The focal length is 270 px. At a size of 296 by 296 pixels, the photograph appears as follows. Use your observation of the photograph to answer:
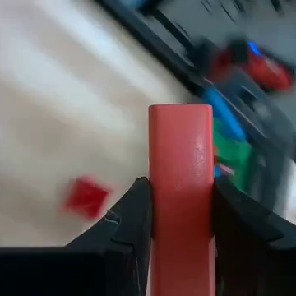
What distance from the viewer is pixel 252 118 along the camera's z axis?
1.122 feet

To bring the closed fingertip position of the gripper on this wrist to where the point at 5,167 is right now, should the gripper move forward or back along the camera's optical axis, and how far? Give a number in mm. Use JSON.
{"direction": "forward", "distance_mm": 121}

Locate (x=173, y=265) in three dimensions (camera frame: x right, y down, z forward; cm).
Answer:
(0.9, 4.0, 9.1)

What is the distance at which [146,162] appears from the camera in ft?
1.001

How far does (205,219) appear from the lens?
0.092 m

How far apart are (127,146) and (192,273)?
21.4cm

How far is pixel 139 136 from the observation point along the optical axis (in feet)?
1.009

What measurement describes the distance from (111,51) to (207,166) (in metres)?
0.255

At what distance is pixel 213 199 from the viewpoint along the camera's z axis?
0.302 feet

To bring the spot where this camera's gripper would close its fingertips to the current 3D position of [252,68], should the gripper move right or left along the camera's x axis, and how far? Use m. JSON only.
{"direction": "right", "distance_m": 0.509}

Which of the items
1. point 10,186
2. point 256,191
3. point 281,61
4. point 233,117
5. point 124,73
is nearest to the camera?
point 10,186

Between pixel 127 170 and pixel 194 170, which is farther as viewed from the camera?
pixel 127 170

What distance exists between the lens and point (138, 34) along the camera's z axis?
0.328 m

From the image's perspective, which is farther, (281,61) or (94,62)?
(281,61)

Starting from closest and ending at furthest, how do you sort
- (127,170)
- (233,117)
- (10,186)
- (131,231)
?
(131,231) < (10,186) < (127,170) < (233,117)

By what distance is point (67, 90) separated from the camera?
0.897 feet

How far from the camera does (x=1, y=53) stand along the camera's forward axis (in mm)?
246

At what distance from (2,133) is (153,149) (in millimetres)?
187

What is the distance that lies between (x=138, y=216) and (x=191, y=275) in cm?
3.6

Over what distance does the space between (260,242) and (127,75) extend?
0.926 ft

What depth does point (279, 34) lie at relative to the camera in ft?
7.768

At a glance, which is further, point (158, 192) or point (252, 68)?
point (252, 68)

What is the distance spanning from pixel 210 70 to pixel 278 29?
2.498 metres

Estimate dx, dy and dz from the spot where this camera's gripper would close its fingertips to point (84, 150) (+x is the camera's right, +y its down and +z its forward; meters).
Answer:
(-0.078, -0.015, 0.161)

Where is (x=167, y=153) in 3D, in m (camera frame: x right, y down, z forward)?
(0.007, 0.002, 0.094)

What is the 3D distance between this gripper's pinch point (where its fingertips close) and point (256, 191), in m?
0.300

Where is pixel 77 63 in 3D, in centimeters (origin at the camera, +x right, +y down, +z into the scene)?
(-7.4, -8.9, 28.5)
